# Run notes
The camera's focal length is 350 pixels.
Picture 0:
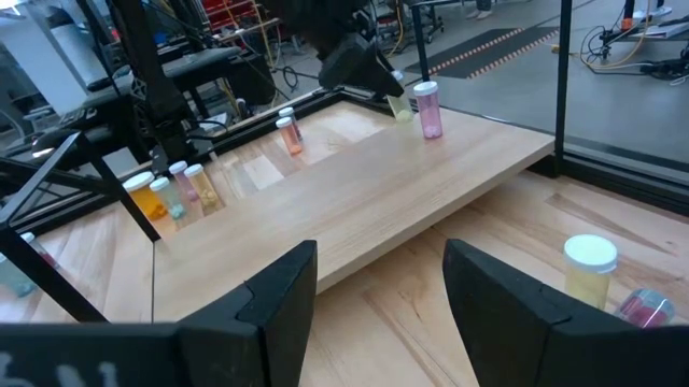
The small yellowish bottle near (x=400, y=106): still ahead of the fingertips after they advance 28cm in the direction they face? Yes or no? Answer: yes
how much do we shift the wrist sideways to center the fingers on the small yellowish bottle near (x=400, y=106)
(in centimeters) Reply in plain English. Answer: About 5.1cm right, I think.
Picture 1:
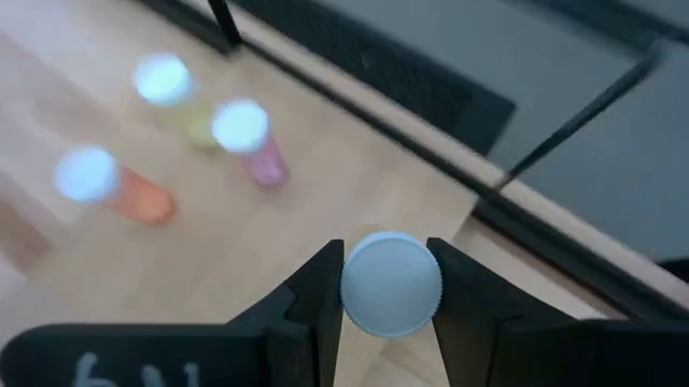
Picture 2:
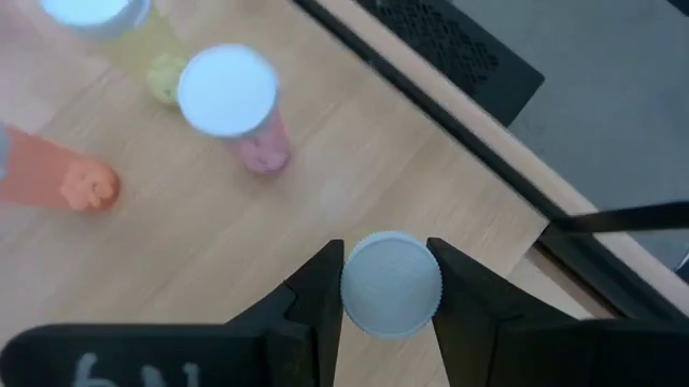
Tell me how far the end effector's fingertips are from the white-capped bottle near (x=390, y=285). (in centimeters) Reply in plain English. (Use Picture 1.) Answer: Estimated at 2.2cm.
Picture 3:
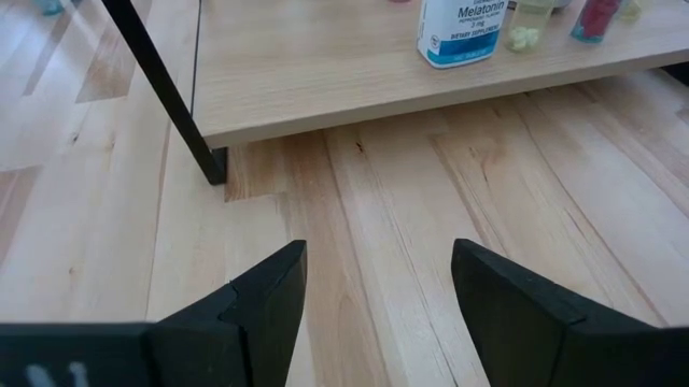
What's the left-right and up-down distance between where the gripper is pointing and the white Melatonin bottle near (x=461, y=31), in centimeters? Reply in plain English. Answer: It needs 5.7cm right and 7.5cm up.
